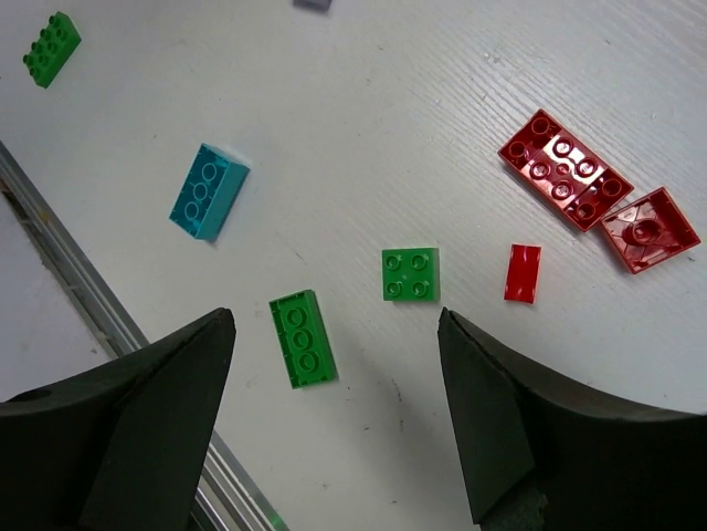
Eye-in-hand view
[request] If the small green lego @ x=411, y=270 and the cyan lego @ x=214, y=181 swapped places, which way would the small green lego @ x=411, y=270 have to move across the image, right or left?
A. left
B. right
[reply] A. left
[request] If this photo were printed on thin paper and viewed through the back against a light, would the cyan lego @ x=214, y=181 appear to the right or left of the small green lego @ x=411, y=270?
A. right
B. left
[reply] A. right
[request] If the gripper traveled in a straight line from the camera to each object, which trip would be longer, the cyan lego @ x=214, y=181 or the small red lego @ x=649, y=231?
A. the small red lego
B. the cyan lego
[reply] B. the cyan lego
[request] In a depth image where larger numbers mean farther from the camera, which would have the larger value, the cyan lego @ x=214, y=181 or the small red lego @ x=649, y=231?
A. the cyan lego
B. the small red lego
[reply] A. the cyan lego
